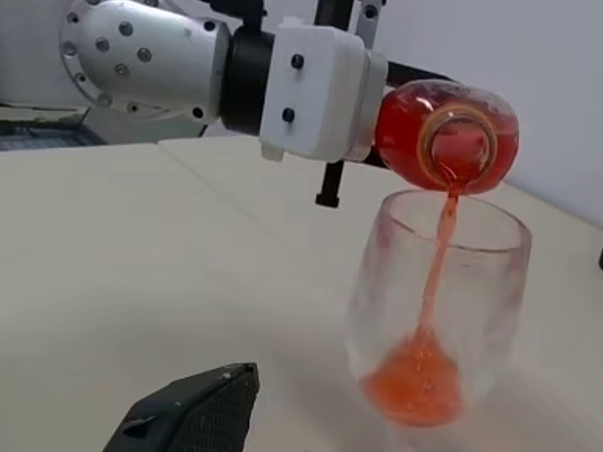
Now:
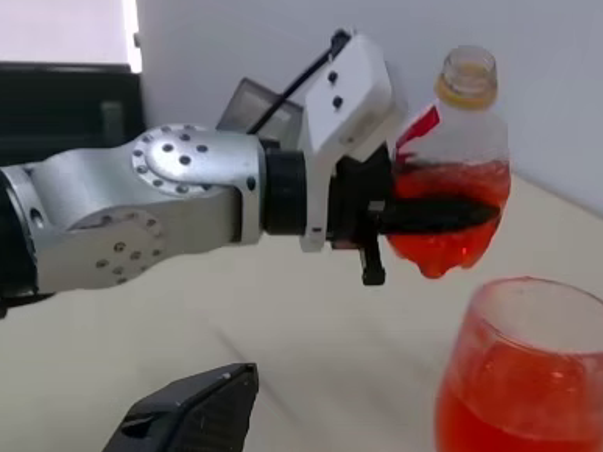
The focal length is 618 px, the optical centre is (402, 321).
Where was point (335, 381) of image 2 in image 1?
[242, 323]
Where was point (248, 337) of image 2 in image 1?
[149, 281]
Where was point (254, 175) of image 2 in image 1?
moved
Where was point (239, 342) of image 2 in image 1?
[139, 285]
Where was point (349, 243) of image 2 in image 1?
moved
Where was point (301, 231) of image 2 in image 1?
moved
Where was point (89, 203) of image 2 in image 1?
moved
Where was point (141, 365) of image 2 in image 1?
[31, 307]
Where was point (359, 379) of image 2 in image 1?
[266, 321]
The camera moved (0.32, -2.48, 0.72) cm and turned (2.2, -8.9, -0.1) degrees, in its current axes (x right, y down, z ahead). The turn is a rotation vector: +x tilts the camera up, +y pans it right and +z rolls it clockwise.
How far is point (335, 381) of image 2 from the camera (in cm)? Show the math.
Match in image 1: (242, 323)
Lens distortion: small
Corrected for the turn = (242, 323) rotated by (-2.2, 8.9, 0.1) degrees = (341, 346)
Disparity in y = 346 - 381 = -35 px
Pixels from centre = 346 - 321 = 25 px
Depth = (focal length × move down - pixels from centre × move ahead) / disparity = (618 × (-2.48) - 25 × 0.72) / (-35) = (-1532.64 - 18) / (-35) = -1550.64 / (-35) = 44.3 cm
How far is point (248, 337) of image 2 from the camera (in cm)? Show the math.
Match in image 1: (149, 281)
Lens distortion: small
Corrected for the turn = (149, 281) rotated by (-2.2, 8.9, 0.1) degrees = (256, 306)
Disparity in y = 306 - 337 = -31 px
Pixels from centre = 306 - 321 = -15 px
Depth = (focal length × move down - pixels from centre × move ahead) / disparity = (618 × (-2.48) - (-15) × 0.72) / (-31) = (-1532.64 - (-10.8)) / (-31) = -1521.84 / (-31) = 49.1 cm
